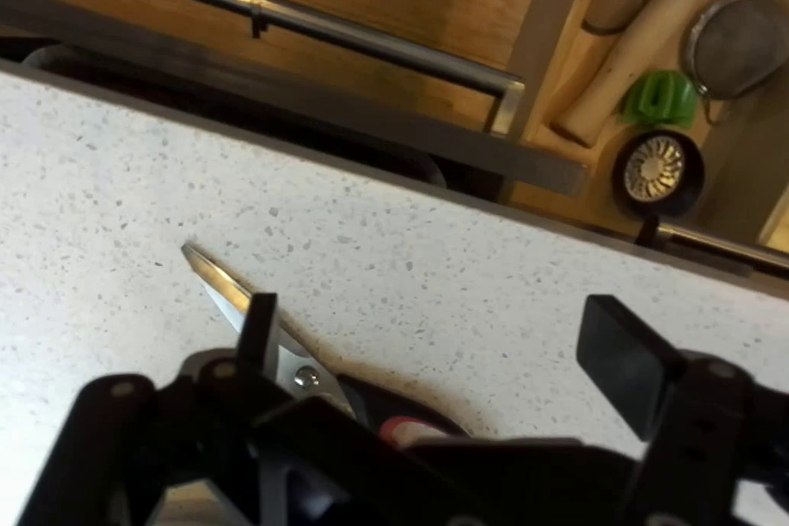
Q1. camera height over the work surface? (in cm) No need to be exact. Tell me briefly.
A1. The camera is at 26 centimeters.

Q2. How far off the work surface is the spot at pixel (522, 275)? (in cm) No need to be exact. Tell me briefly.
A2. It's 0 centimeters up.

